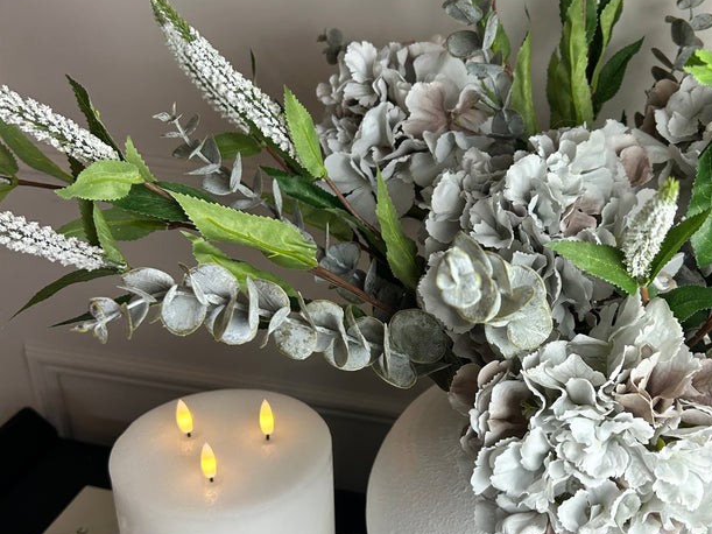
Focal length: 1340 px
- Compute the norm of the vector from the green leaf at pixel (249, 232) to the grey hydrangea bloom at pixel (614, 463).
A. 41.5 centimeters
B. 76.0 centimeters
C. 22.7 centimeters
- C. 22.7 centimeters
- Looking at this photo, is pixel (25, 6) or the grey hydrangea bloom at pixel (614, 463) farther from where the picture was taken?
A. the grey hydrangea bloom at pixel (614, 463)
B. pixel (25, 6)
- B. pixel (25, 6)
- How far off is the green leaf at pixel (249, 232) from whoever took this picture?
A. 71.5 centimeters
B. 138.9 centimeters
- A. 71.5 centimeters
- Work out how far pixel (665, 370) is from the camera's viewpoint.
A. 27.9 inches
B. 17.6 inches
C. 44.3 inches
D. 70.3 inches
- A. 27.9 inches
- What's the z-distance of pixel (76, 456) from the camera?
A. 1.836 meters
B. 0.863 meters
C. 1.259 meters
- C. 1.259 meters
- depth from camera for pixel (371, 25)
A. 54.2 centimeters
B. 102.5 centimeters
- B. 102.5 centimeters
